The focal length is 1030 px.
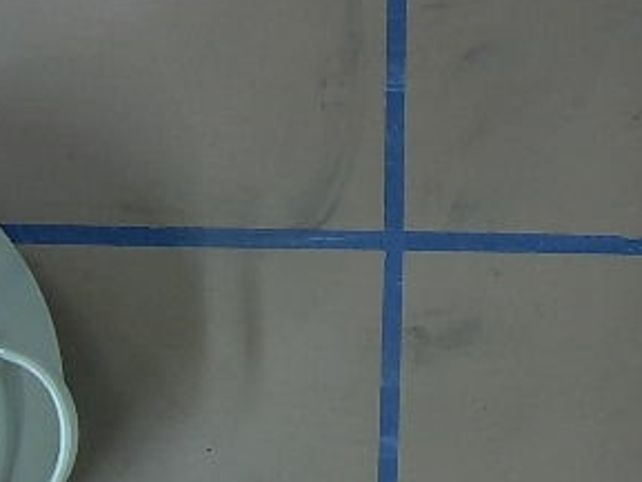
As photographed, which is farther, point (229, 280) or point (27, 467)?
point (229, 280)

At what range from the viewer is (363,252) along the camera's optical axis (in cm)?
52.7

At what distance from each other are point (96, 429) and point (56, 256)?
0.297ft

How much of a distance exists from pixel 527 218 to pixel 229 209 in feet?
0.499

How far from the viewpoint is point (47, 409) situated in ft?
1.513

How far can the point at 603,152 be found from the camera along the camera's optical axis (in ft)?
1.699

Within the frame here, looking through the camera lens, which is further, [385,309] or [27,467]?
[385,309]

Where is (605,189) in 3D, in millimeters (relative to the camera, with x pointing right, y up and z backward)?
(146, 27, -518)

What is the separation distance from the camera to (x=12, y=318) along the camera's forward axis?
456mm

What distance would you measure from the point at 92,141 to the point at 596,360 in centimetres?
28.1

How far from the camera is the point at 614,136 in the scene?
1.698 feet

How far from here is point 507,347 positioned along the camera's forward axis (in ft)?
1.711

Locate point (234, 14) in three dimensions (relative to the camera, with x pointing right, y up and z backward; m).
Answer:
(-0.043, 0.114, -0.530)

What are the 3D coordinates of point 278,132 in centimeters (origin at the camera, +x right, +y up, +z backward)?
(-2.1, 5.5, -52.9)

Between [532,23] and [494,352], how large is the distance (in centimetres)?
16.9

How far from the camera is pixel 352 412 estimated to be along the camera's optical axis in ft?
1.730

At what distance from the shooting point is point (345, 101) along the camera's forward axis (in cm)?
52.7

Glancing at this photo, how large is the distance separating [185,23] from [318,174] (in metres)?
0.101

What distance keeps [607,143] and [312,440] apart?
216 millimetres

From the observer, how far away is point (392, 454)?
0.526m
